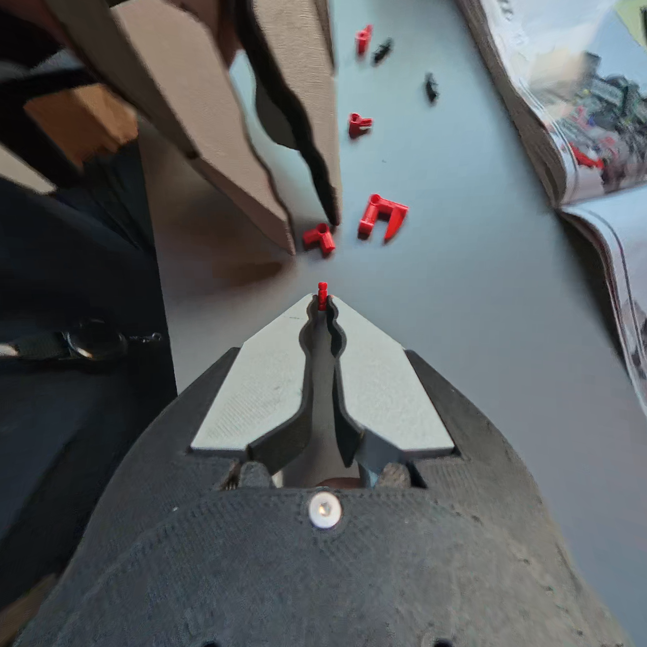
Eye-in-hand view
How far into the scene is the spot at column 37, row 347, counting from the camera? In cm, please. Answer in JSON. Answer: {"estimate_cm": 14.6}
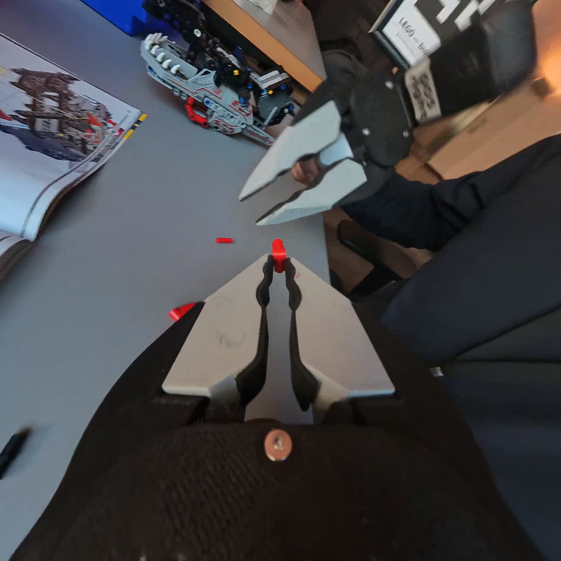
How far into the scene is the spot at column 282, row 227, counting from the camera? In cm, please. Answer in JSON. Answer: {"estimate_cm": 28.0}
